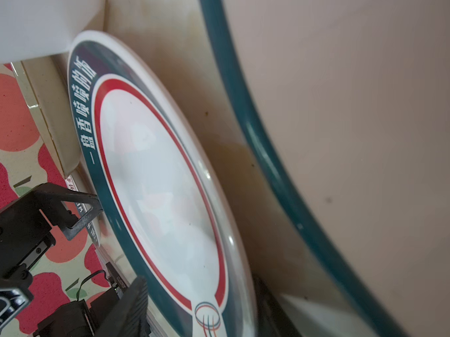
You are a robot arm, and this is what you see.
the plate at (x=158, y=189) horizontal side vs hand: left
jaw tips to the plate at (x=158, y=189) forward along the tool axis (centimetres): 4
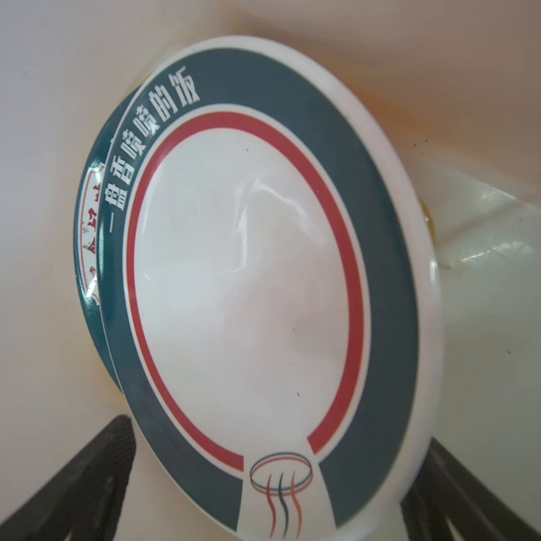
jaw tips to the plate at (x=269, y=284) forward along the tool axis (centimetres): 4
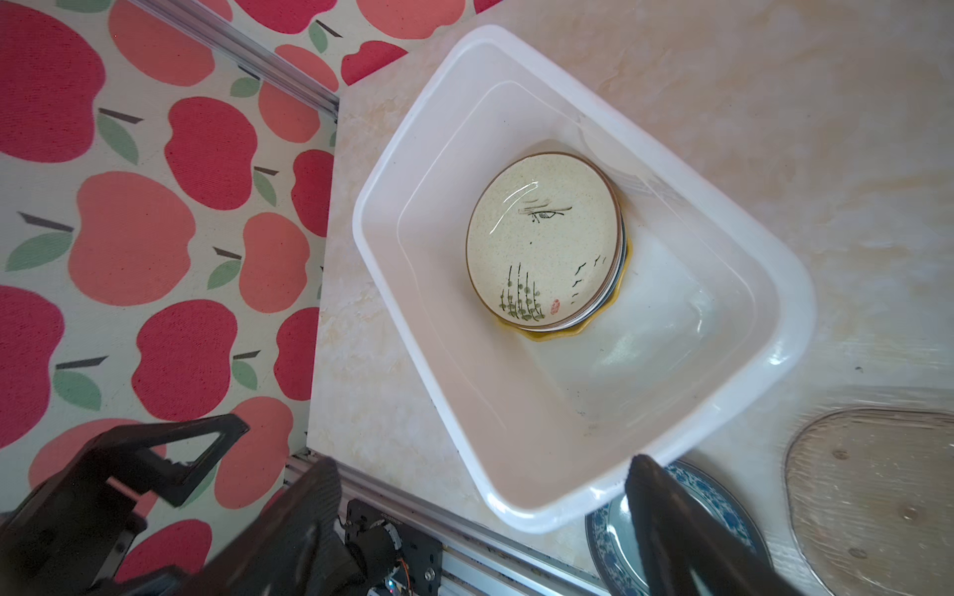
jaw tips to the speckled cream plate at (x=544, y=239) forward along the tool axis (centimetres): 29
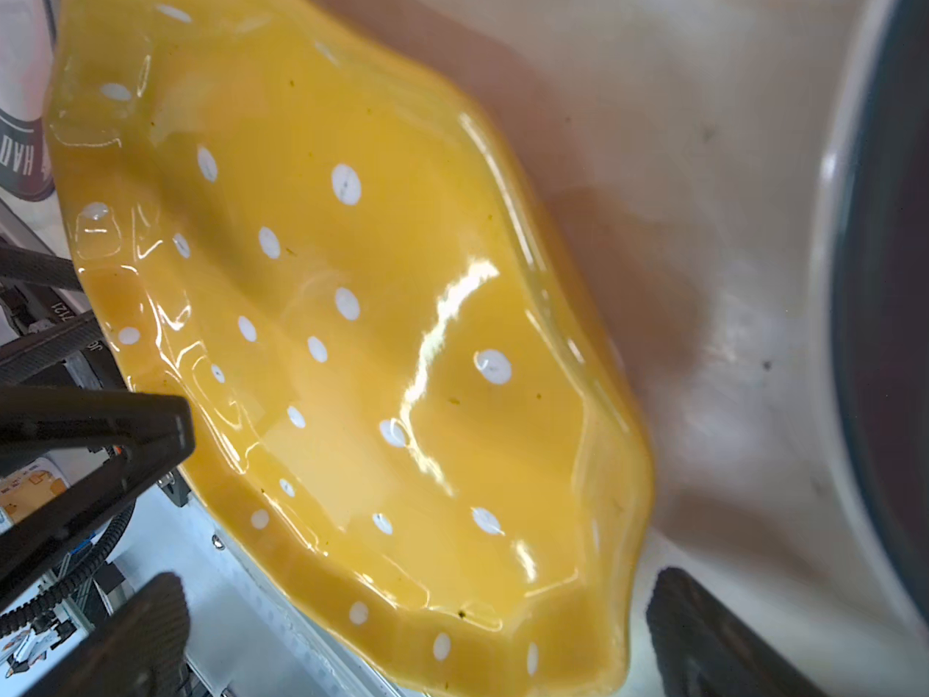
jaw tips to the yellow scalloped plate at (x=323, y=267) forward along the tool axis (centimetres): 5
